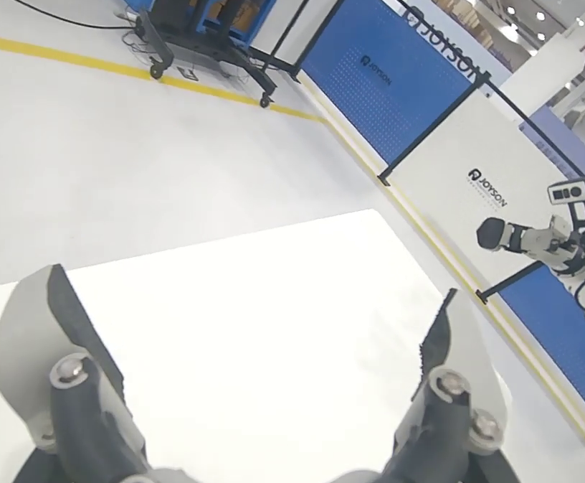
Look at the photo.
**Question:** Guess how far the surface at column 534, row 390 is from the lens.
(A) 5.1 feet
(B) 8.5 feet
**Answer:** (B)

**Question:** What's the camera's distance to the surface at column 436, row 49?
(A) 15.3 feet
(B) 6.7 feet
(C) 10.2 feet
**Answer:** (C)

**Question:** Who's farther from the camera here, the surface at column 222, row 105 or the surface at column 97, row 376?
(A) the surface at column 97, row 376
(B) the surface at column 222, row 105
**Answer:** (B)

**Question:** distance camera the surface at column 95, row 115
(A) 1.5 feet
(B) 2.7 feet
(C) 4.9 feet
**Answer:** (C)

**Question:** Looking at this photo, would you say the surface at column 129, row 131 is nearer to the camera than the surface at column 197, row 423?
(A) Yes
(B) No
**Answer:** (B)

